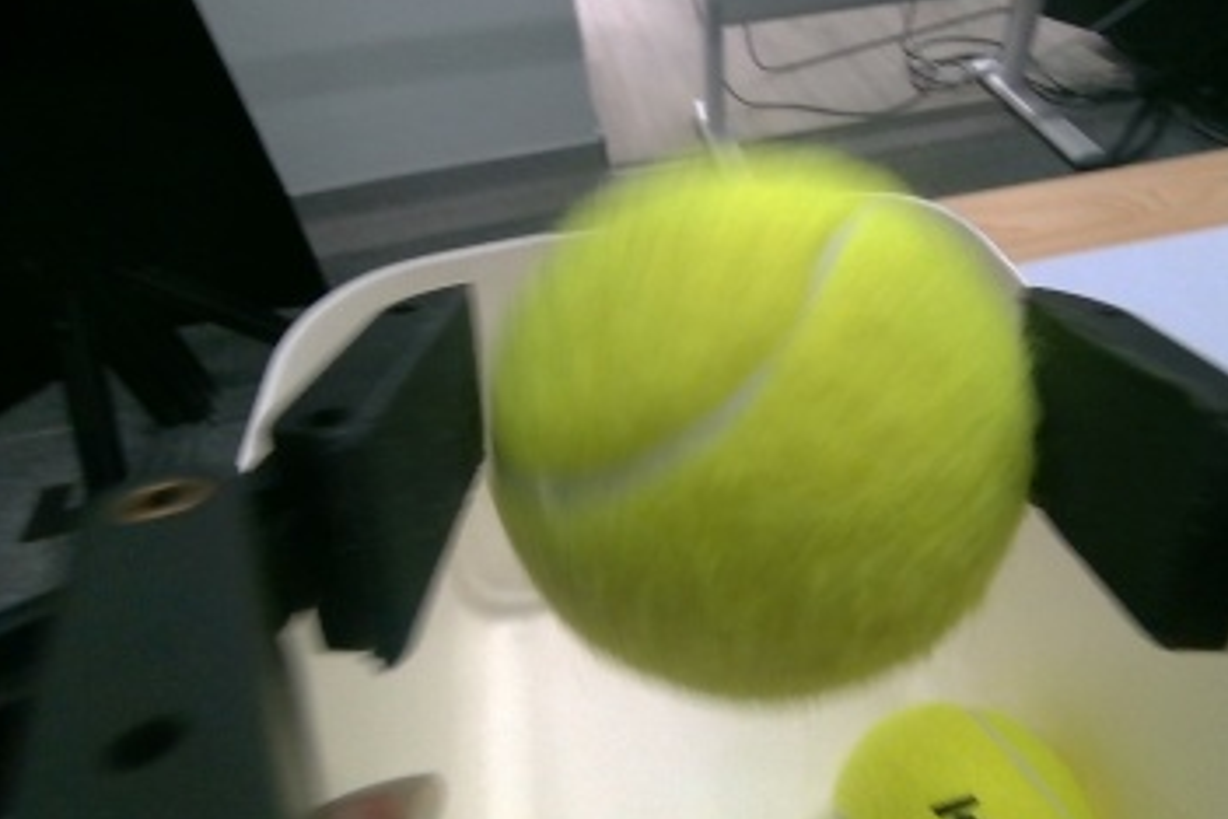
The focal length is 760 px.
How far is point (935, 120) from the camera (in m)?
1.892
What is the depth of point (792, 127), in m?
1.895
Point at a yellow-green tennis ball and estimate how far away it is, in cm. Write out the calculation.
Pixel: (949, 764)
Opposite edges: (848, 763), (1061, 763)
Apparent size = 1061 − 848 = 213 px
Real size ≈ 5.8 cm
Depth = focal length × real size / apparent size = 760 × 5.8 / 213 = 20.7 cm
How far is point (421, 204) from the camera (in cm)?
171.3
